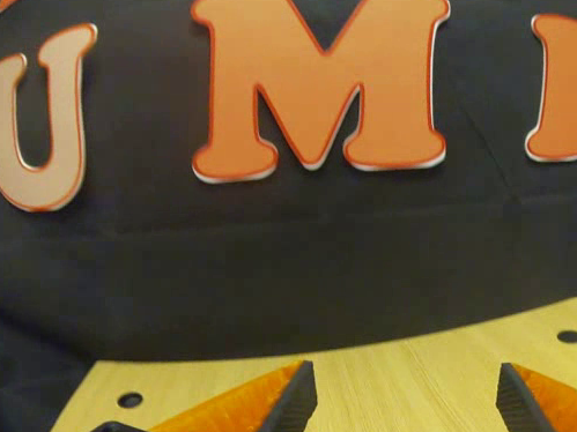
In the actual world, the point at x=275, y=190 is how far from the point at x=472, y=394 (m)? 0.455
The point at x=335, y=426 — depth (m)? 0.418
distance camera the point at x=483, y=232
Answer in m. 0.574
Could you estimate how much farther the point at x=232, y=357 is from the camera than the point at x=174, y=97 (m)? 0.150
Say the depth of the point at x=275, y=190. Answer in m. 0.543
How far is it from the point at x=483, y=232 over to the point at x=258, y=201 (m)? 0.386
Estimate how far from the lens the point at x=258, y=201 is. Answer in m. 0.555
